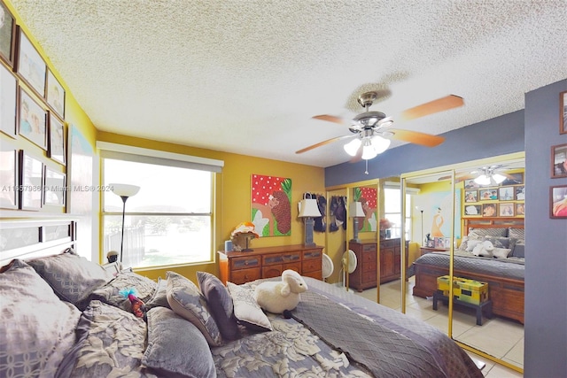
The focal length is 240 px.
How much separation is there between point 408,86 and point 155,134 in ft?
8.80

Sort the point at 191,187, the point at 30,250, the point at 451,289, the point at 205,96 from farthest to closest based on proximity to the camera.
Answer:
the point at 191,187 > the point at 451,289 > the point at 205,96 > the point at 30,250

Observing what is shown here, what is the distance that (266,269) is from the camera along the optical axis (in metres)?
3.26

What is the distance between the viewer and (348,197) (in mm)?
4117

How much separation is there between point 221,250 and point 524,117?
367 centimetres

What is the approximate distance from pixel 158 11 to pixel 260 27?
0.48 m

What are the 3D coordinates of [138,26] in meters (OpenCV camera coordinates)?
(-0.74, -0.83, 1.20)

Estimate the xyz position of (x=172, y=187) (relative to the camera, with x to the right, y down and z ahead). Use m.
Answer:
(-1.54, -0.02, 3.26)

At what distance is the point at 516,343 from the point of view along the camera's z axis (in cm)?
212

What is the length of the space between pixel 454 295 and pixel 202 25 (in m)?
3.36

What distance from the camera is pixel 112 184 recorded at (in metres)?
2.30

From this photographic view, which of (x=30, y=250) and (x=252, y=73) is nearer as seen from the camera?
(x=30, y=250)

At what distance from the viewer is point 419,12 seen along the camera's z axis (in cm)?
111

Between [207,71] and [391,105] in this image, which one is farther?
[391,105]

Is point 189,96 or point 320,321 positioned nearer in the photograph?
point 320,321

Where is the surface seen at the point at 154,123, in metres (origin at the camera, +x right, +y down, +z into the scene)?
(-1.36, -0.69, 2.49)

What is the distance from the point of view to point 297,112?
220 cm

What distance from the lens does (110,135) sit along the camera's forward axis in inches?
108

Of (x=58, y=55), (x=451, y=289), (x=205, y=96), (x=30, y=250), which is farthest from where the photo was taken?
(x=451, y=289)

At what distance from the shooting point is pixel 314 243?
13.4 feet

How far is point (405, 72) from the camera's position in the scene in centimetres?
157

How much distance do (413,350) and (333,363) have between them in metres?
0.43

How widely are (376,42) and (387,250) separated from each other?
116 inches
